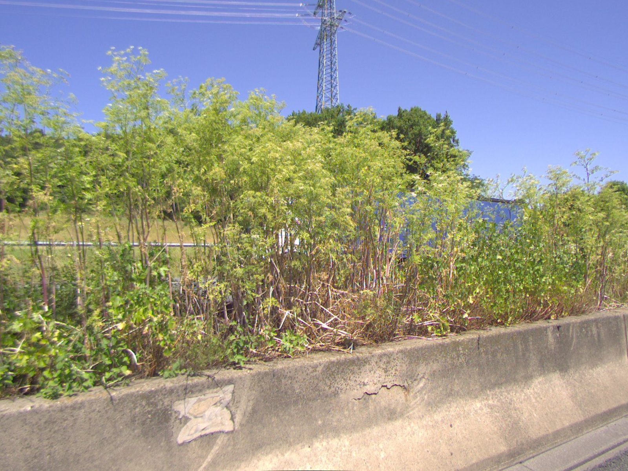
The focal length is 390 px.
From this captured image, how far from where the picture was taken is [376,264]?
3.65m

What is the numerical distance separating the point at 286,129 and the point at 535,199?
128 inches

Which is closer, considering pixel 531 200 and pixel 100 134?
pixel 100 134

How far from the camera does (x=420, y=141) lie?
3.44 metres

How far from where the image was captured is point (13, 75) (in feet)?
5.66

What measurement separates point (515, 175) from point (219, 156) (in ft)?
15.3

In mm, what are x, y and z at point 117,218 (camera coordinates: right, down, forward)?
(-1050, -88, 2048)

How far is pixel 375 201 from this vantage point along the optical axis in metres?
2.89

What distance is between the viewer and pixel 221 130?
2970 millimetres

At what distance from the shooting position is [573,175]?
16.0 ft

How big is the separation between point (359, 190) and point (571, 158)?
10.6ft

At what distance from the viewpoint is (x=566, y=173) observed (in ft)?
14.4

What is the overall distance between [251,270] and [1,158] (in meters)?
1.31

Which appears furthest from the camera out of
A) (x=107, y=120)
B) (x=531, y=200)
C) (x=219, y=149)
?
(x=531, y=200)

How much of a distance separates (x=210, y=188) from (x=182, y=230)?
0.42m

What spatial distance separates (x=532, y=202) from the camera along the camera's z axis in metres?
4.85

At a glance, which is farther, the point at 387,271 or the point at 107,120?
the point at 387,271

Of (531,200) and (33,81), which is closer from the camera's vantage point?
(33,81)

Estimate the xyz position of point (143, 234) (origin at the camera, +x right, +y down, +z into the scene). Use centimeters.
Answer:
(-100, 0, 224)

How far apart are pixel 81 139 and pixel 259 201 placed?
3.13 feet

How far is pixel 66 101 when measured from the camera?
6.83 feet

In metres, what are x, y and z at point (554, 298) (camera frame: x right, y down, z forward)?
(2.23, 0.56, 3.61)

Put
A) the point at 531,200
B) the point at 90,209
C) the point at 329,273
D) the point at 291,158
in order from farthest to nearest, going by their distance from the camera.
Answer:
the point at 531,200 → the point at 329,273 → the point at 291,158 → the point at 90,209
